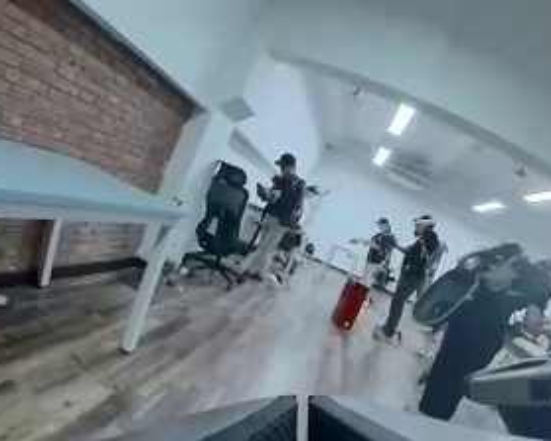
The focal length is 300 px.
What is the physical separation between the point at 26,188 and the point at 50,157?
0.737 meters

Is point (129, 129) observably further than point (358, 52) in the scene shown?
No

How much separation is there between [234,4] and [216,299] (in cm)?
234.7

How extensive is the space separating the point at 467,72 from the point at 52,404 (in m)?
3.162

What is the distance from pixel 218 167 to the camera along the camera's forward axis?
277.1cm

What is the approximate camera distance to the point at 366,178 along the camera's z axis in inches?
206.24

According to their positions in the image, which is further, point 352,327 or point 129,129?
point 352,327

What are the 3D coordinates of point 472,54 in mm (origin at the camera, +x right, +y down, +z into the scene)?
(1549, -1373, 1974)

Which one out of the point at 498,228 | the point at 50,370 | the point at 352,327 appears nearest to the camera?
the point at 50,370

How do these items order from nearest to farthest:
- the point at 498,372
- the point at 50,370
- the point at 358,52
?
1. the point at 498,372
2. the point at 50,370
3. the point at 358,52

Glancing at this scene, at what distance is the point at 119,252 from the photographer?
2.192m

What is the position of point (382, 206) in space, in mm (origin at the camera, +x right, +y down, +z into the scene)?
(1910, -269, 5169)

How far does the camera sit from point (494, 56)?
75.95 inches

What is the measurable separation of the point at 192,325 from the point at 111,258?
847mm

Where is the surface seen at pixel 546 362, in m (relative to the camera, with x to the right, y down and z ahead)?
(0.256, 0.130, 0.199)

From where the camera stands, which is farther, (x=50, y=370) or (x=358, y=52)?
(x=358, y=52)

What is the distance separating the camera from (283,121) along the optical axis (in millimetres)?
4071

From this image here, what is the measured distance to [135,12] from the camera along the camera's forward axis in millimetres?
1318

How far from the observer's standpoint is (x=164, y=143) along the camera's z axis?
7.368 feet

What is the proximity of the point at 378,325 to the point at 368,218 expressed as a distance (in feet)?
6.772

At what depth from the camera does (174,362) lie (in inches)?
55.22

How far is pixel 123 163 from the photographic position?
6.255 feet

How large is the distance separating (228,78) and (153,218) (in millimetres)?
1655
